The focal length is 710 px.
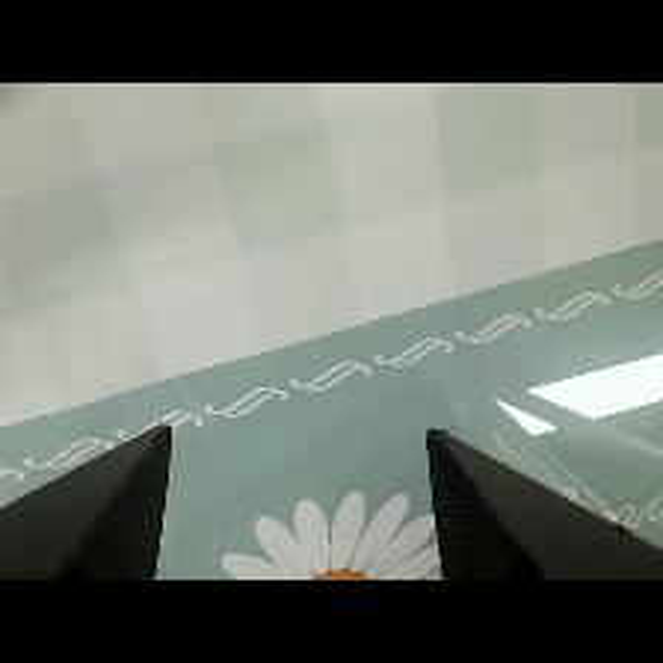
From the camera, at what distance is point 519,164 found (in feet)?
0.868

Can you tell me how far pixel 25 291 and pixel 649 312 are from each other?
24.9 centimetres

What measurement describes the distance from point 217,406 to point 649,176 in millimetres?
191

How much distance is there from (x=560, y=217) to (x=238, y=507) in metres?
0.174

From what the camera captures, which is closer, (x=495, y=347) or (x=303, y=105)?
(x=303, y=105)

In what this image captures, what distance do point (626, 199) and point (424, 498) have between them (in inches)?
5.83

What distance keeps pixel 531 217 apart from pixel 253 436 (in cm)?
13.8

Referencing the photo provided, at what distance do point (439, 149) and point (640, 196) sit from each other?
8.8cm

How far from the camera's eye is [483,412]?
0.991 ft

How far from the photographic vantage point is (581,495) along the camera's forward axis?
333 mm

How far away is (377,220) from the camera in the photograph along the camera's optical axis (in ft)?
0.856

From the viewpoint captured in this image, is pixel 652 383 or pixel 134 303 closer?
pixel 134 303

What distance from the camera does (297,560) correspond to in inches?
12.21

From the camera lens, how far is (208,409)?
0.275 meters

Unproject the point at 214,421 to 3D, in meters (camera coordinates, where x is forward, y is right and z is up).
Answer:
(0.277, -0.037, -0.031)

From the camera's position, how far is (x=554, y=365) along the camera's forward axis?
30.1 cm

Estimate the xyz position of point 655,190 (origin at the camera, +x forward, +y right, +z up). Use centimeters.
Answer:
(28.1, 13.7, 6.0)

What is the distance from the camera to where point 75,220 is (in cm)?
23.8

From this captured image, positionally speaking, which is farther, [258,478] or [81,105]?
[258,478]

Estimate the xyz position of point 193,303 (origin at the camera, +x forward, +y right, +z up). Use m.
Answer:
(0.258, -0.042, 0.014)

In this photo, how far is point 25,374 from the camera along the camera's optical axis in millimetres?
254
